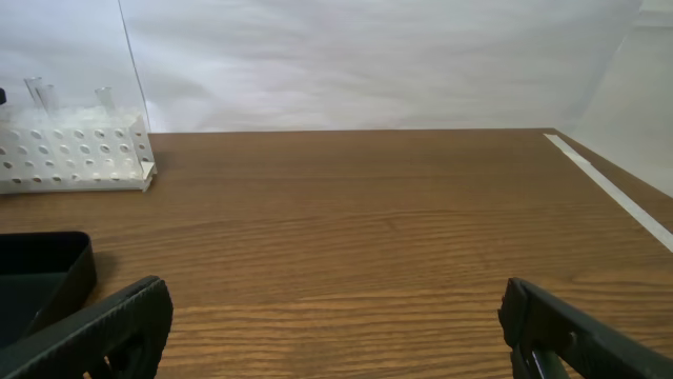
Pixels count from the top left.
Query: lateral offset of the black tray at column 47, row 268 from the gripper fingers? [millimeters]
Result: left 269
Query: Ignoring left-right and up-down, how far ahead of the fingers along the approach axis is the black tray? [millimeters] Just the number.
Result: 166
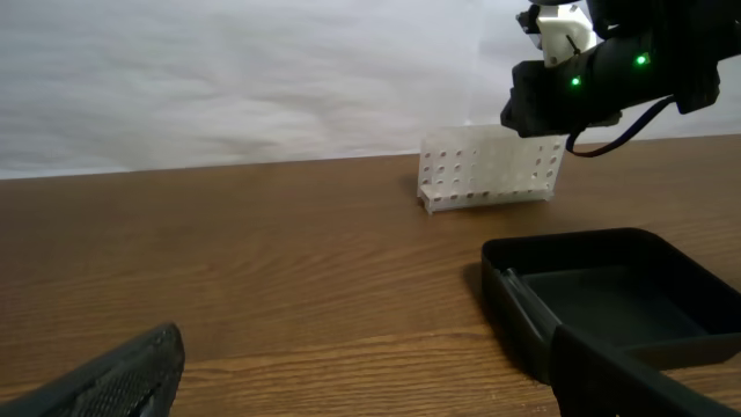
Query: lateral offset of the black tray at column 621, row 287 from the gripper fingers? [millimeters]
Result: right 236
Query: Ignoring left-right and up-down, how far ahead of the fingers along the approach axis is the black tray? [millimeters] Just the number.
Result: 234
